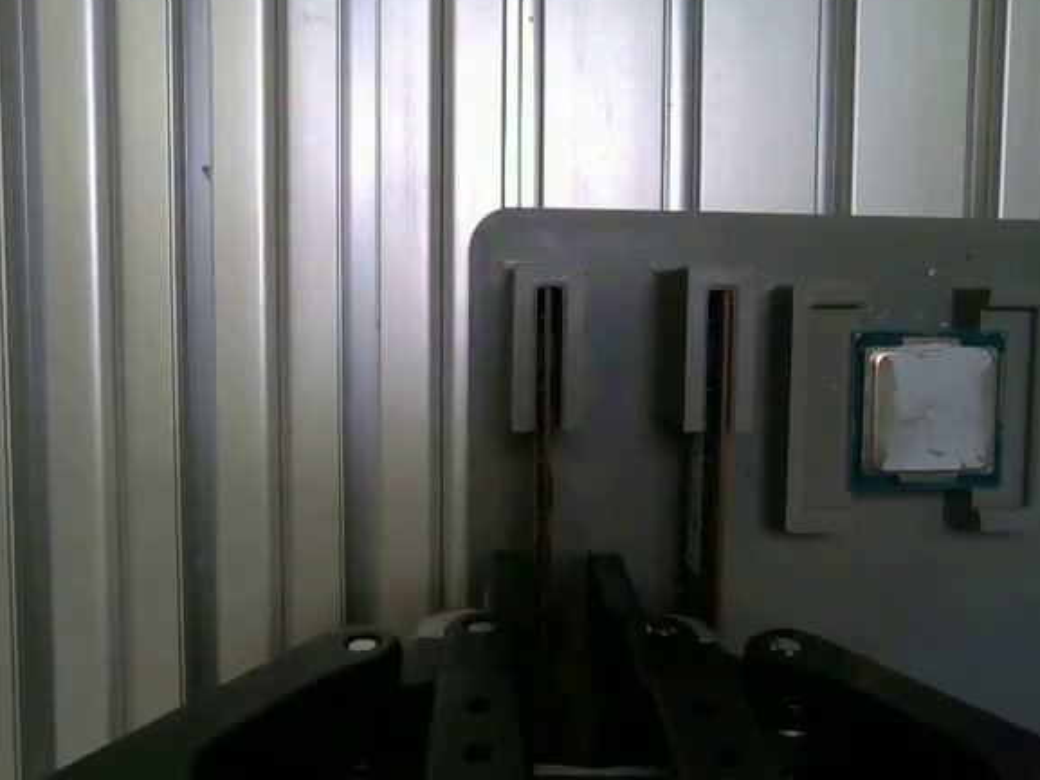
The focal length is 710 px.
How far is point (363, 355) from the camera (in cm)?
17.5
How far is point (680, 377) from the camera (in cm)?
15.6
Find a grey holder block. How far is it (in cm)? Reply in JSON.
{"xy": [819, 312], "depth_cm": 16.3}
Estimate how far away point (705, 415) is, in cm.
15.2
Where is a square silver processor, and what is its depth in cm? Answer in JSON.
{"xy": [930, 388], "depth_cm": 16.1}
